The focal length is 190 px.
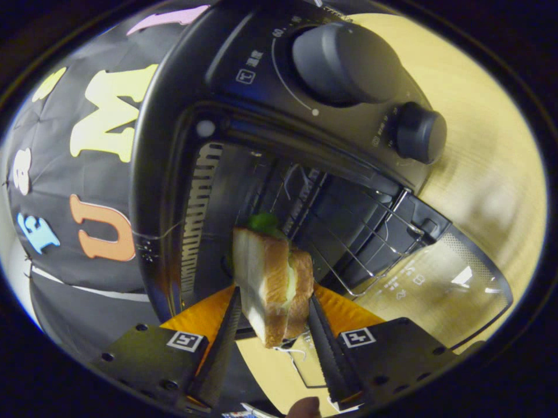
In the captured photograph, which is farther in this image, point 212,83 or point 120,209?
point 120,209

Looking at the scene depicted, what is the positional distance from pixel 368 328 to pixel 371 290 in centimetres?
10.2

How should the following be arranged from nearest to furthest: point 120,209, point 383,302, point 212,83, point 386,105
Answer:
point 212,83 → point 386,105 → point 383,302 → point 120,209

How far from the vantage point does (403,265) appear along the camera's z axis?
13.0cm

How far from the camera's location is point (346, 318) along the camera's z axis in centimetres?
8.2

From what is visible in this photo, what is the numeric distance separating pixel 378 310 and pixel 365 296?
0.023m

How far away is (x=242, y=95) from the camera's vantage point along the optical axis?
0.148ft

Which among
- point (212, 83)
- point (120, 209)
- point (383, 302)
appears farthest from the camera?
point (120, 209)

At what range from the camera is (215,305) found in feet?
0.329

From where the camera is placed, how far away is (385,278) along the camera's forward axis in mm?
141

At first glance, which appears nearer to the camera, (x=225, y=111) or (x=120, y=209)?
(x=225, y=111)

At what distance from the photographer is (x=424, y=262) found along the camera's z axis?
114mm

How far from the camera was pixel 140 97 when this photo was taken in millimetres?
314

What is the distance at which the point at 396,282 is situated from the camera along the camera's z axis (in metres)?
0.132

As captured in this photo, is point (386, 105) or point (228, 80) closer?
point (228, 80)

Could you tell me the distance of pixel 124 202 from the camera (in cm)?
43.4

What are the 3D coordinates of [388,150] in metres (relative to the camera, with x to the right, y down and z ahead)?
(0.056, -0.034, 0.079)

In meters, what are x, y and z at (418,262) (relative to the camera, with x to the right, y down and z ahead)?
(0.120, 0.052, 0.119)

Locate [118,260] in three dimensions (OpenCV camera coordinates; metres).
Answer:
(-0.616, 0.227, 0.489)

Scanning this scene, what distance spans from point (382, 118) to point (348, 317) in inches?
4.65

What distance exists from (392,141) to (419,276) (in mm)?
128
